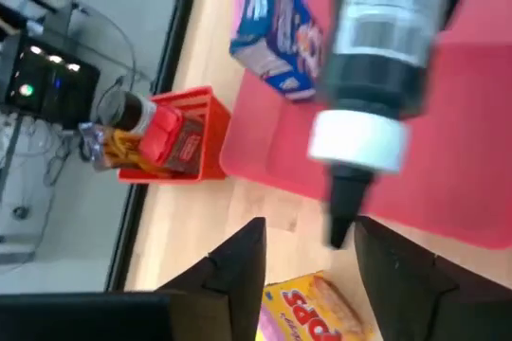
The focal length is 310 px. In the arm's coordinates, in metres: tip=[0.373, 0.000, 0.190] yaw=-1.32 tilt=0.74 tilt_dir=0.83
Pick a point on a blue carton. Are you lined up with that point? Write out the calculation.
Blue carton: pixel (276, 39)
Spot straight below the gripper: (389, 241)
Gap right in the picture: about -0.059 m
Gap up in the picture: about 0.158 m
Picture right, in the arm's axes = (cos(yaw), sin(yaw)) = (cos(-1.32), sin(-1.32)) = (0.248, -0.969)
Picture up, in the arm's axes = (-sin(yaw), cos(yaw)) = (0.969, 0.248)
Move = gap right * picture right + gap up * picture up = -0.059 * (0.248, -0.969) + 0.158 * (0.969, 0.248) = (0.138, 0.096) m
Goal = tip + move = (0.373, 0.000) + (0.138, 0.096) = (0.511, 0.096) m
Distance to move = sqrt(0.138^2 + 0.096^2) = 0.168 m
Lined up (within 0.02 m)? 0.168 >= 0.02, so no
